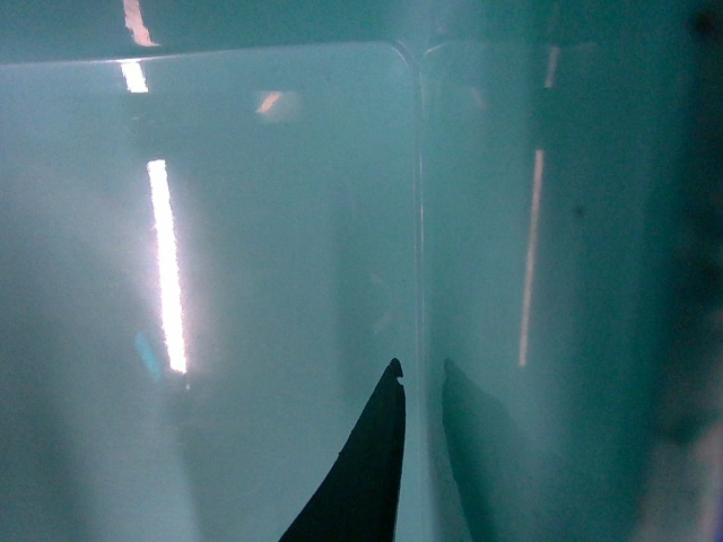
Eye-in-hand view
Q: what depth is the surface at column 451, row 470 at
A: The depth is 0.098 metres.
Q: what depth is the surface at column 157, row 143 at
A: The depth is 0.108 metres.
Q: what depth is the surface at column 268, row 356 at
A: The depth is 0.123 metres.
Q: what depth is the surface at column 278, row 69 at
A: The depth is 0.098 metres.
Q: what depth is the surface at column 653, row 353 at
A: The depth is 0.066 metres.
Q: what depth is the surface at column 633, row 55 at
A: The depth is 0.052 metres.
